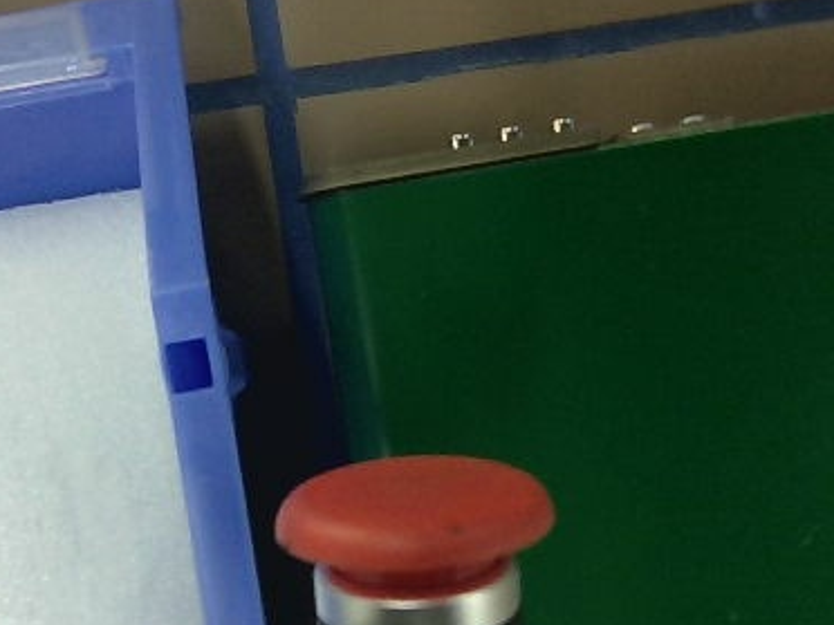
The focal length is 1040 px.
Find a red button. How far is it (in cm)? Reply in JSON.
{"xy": [413, 523], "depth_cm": 15.2}
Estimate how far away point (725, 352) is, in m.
0.275
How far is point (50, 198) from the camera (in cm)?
31.2
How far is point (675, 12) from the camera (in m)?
0.341
